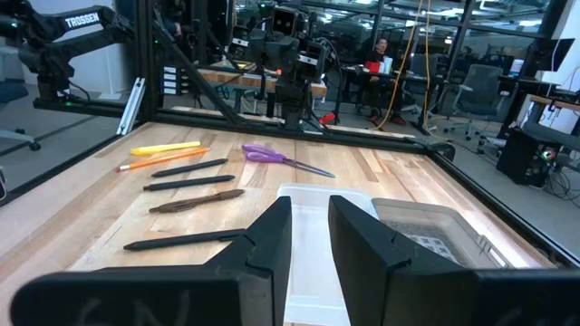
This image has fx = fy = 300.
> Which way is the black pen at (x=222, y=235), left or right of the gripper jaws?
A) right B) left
B)
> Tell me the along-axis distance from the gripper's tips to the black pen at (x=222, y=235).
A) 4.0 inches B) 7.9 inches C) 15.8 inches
B)
